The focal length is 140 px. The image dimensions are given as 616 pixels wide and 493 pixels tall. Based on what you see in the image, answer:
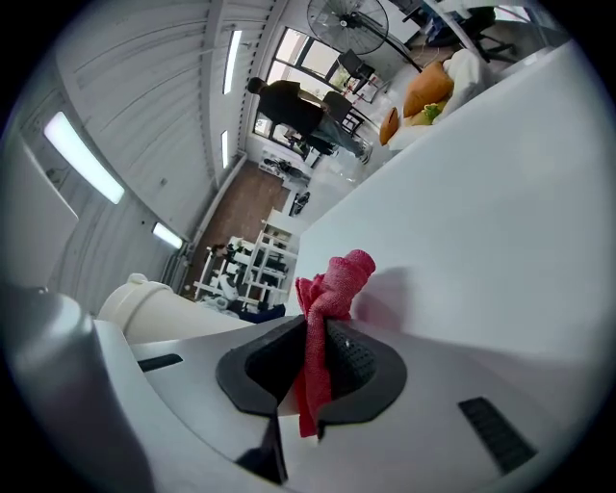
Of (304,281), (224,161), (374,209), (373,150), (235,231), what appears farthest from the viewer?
(235,231)

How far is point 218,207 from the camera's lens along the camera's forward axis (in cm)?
418.7

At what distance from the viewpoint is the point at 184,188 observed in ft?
8.356

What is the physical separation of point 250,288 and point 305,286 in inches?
163.52

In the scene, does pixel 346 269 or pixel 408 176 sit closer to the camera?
pixel 346 269

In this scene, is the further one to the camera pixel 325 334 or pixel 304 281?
pixel 304 281

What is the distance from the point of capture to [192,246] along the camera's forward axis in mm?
3437

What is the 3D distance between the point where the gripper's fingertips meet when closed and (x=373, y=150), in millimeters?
2068

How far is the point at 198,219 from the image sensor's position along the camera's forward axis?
377.4 cm

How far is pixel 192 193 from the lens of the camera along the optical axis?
2993 millimetres

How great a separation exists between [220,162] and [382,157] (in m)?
4.269

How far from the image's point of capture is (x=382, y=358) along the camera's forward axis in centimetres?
5.4

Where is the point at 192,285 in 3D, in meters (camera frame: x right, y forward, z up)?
(-3.294, 3.174, -1.093)

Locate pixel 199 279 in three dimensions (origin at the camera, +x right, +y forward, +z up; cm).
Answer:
(-321.9, 338.2, -97.0)

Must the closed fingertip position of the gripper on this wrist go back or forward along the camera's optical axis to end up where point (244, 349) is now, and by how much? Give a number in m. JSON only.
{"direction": "back", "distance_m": 0.049}

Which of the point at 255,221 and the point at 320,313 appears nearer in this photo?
the point at 320,313

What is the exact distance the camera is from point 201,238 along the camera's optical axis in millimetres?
3726

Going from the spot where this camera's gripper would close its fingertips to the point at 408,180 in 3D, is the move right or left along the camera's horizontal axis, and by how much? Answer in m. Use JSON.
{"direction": "right", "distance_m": 0.103}

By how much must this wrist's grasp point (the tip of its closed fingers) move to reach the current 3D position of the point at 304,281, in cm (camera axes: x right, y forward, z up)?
(-0.1, 0.7, 2.4)

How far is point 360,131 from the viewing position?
2.171 metres

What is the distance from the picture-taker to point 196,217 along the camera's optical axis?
11.877ft

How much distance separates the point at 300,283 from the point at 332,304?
0.031 m

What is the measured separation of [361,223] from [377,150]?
6.103ft

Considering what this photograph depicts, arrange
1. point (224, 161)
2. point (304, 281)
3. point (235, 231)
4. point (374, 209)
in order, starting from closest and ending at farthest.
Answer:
point (304, 281)
point (374, 209)
point (224, 161)
point (235, 231)

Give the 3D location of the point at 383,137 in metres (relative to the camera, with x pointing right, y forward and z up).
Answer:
(0.503, 0.871, 0.795)

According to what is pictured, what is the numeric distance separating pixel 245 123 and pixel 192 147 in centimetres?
227.1

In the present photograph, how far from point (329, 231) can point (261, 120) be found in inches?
218.65
